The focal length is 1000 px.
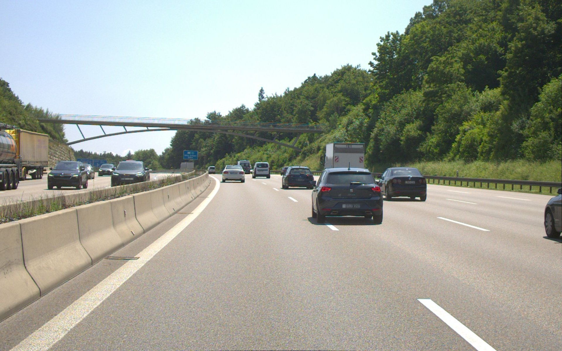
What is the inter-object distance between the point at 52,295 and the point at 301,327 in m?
3.25

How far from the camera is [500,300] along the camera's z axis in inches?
448

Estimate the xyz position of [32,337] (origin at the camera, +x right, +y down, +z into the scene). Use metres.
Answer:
(-2.12, 1.41, 8.63)

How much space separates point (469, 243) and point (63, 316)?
38.0 ft

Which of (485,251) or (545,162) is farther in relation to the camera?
(545,162)

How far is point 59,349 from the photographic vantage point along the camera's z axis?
26.7 ft

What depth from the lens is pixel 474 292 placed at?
39.7 feet

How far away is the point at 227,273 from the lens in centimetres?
1392

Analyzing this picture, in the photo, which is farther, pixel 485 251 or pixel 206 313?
pixel 485 251

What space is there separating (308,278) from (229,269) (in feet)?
5.22

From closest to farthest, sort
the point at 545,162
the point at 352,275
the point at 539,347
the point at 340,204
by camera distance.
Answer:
the point at 539,347 < the point at 352,275 < the point at 340,204 < the point at 545,162

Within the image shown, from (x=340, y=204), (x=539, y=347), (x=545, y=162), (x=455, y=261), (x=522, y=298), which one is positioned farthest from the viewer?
(x=545, y=162)

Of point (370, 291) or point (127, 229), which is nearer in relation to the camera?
point (370, 291)

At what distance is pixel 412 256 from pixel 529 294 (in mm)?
4796

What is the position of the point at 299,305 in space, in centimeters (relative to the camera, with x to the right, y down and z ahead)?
(22, 145, 1091)

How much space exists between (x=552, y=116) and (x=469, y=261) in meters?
65.6

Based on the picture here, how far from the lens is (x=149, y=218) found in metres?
22.2

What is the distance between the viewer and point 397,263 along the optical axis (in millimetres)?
15426

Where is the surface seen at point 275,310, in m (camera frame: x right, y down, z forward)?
(-0.04, 1.43, 10.41)

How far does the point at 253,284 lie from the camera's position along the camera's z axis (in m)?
12.6

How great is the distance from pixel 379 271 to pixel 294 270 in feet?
4.04

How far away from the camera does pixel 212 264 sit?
1506cm

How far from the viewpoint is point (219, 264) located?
49.4 feet
